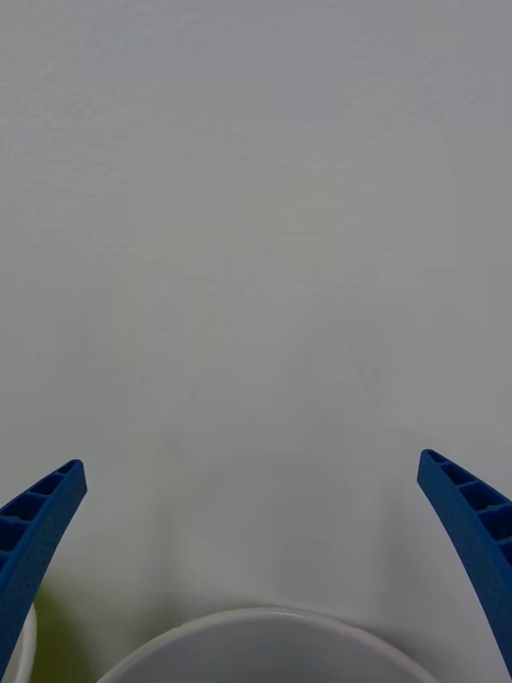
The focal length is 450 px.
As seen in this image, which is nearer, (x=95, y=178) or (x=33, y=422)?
(x=95, y=178)

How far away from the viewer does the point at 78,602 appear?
0.273 m

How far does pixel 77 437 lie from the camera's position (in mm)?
238

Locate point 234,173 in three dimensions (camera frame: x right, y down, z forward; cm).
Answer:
(-0.9, -7.3, 19.2)

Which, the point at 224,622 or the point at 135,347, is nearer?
the point at 135,347

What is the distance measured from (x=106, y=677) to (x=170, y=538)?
69mm

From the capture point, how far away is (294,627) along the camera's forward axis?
239 millimetres

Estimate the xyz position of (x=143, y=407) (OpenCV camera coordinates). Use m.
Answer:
(-0.057, 0.034, 0.223)

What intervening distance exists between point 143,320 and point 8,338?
7.8 cm

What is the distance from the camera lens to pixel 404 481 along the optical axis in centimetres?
20.5

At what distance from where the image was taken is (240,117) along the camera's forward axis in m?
0.187

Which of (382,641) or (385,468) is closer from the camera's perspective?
(385,468)

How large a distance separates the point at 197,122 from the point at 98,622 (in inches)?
11.45

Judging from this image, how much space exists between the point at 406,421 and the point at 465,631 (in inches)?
4.91

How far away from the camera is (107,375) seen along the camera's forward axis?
0.729ft

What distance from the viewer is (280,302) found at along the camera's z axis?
0.656 ft

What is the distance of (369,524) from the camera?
21.7cm

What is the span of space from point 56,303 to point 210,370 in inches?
3.42

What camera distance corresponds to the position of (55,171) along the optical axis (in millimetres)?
209

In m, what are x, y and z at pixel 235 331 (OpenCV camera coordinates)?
(-0.009, -0.005, 0.205)

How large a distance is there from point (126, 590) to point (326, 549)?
0.428 feet
